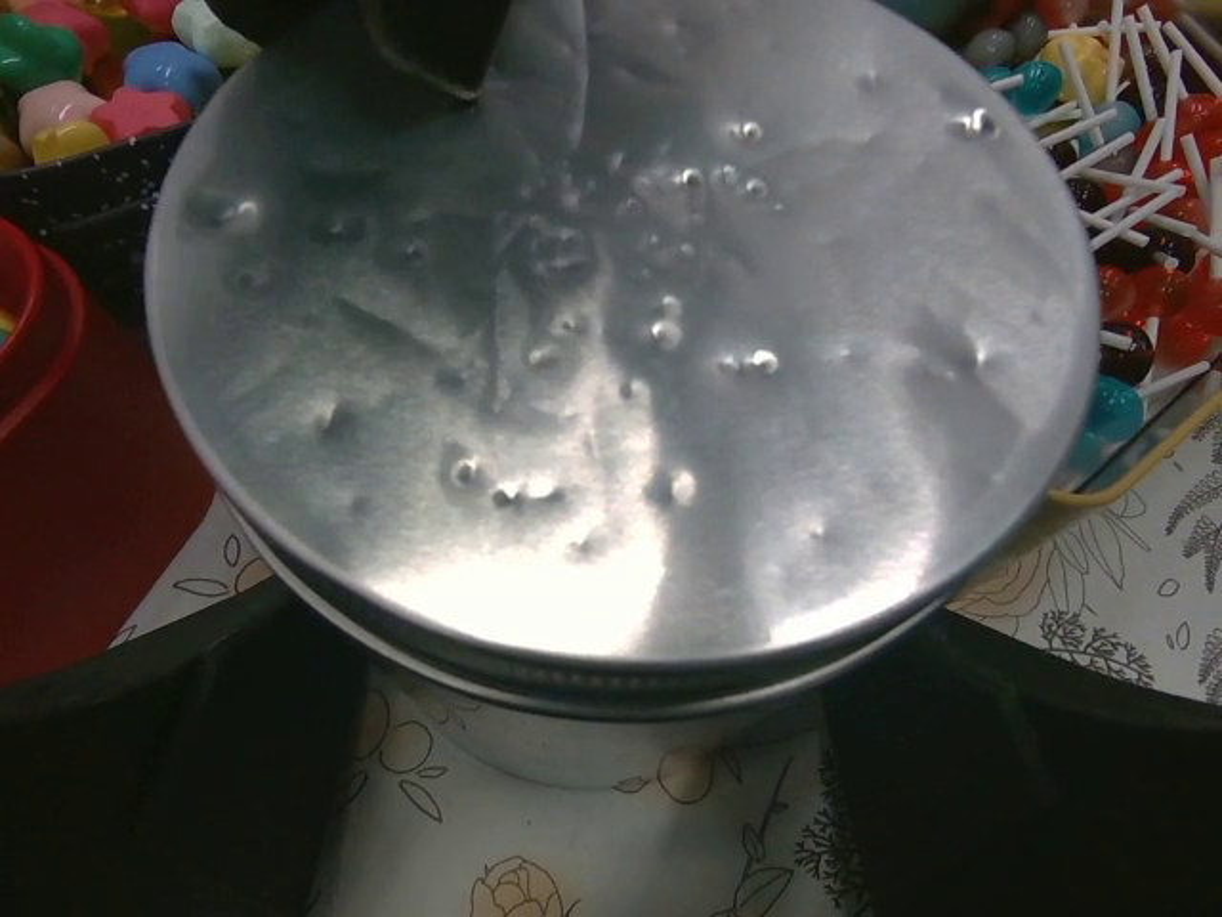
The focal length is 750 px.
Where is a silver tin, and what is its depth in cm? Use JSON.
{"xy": [642, 373], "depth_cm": 5.9}
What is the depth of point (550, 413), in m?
0.057
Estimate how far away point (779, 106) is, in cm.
7.2
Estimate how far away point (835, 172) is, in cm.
6.9
